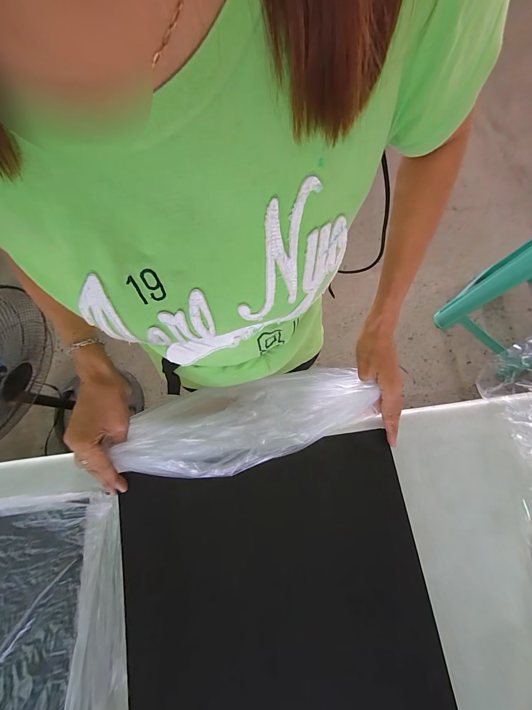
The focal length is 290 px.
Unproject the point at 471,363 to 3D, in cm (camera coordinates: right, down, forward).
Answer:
(97.2, 3.8, 137.8)

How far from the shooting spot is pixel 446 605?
1.192ft

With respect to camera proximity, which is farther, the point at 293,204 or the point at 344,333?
the point at 344,333

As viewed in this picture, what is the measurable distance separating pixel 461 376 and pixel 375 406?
4.046 feet

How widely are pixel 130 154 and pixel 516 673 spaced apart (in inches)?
25.14

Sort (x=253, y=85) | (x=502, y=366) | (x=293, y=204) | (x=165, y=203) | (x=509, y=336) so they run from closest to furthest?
1. (x=253, y=85)
2. (x=165, y=203)
3. (x=293, y=204)
4. (x=502, y=366)
5. (x=509, y=336)

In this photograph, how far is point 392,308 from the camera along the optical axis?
36.8 cm

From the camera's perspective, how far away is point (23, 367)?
0.699m

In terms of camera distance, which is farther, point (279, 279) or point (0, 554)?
point (0, 554)

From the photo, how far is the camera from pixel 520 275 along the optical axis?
102.6 cm

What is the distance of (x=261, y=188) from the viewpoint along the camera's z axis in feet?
0.571

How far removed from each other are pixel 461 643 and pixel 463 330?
1350 mm

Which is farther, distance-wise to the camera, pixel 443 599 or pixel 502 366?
pixel 502 366

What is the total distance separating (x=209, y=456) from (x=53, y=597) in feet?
0.884

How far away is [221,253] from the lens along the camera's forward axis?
20.1 cm

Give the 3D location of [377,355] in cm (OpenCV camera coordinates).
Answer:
(14.3, 0.0, 37.6)

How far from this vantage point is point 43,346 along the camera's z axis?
2.837ft

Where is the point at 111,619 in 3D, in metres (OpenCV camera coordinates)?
(-0.201, 0.344, 0.379)

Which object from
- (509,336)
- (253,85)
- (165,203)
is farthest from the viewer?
(509,336)

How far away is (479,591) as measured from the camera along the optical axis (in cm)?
37.1

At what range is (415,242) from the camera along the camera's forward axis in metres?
0.341

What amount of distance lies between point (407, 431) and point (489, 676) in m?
0.287

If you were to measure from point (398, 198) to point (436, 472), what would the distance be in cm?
37.8
